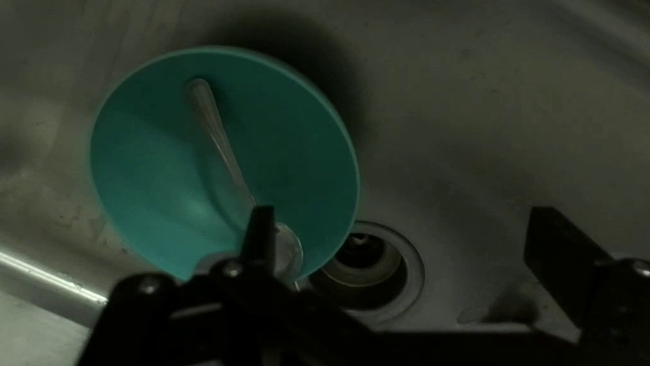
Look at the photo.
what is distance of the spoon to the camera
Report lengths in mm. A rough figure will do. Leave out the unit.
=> 322
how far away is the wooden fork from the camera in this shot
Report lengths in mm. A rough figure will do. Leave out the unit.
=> No wooden fork in view.
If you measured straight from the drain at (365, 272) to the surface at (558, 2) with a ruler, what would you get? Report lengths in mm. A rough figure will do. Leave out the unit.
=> 249
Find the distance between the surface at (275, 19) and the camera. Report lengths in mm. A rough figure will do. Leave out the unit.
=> 306
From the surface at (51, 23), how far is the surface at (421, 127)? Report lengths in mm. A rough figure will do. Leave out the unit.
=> 273
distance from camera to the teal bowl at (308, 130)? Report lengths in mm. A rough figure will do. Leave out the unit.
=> 309
